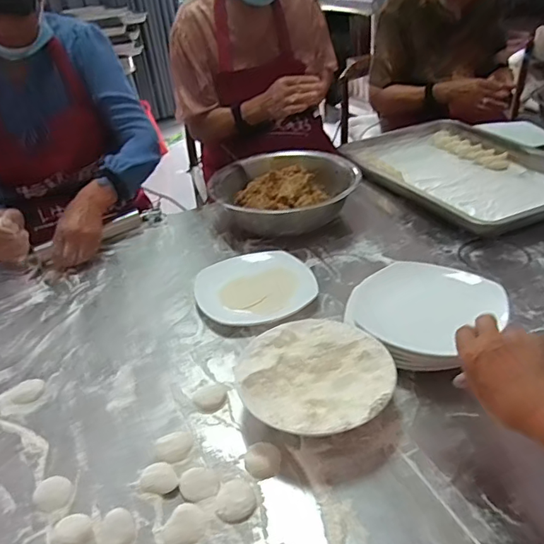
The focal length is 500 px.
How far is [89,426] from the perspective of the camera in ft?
1.903

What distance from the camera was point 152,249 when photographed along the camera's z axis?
36.39 inches

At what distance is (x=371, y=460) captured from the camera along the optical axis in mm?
516

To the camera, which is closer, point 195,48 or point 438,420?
point 438,420

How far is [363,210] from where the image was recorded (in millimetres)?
1070

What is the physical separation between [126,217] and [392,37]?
943 millimetres

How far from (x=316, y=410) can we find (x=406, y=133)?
0.957 meters

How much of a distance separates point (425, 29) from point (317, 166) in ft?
2.360

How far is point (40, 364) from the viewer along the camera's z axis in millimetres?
677

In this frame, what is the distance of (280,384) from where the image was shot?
1.843ft

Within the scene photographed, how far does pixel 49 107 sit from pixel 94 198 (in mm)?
252

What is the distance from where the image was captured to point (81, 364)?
66.9 cm

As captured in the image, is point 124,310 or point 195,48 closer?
point 124,310

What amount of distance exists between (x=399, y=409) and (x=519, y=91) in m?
1.910

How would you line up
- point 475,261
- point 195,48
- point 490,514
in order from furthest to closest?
point 195,48, point 475,261, point 490,514

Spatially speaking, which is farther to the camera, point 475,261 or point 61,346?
point 475,261

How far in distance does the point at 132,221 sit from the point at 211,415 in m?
0.526

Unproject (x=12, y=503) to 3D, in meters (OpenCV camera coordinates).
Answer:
(-0.263, 0.235, 0.504)

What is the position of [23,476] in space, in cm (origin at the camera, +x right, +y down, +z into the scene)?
(-26.4, 21.7, 52.7)

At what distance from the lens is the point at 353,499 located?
1.569ft

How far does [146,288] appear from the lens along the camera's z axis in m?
0.821

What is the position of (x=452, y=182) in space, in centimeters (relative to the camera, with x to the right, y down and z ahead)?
(38.3, -18.9, 105.5)

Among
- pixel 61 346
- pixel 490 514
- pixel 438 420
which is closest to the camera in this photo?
pixel 490 514
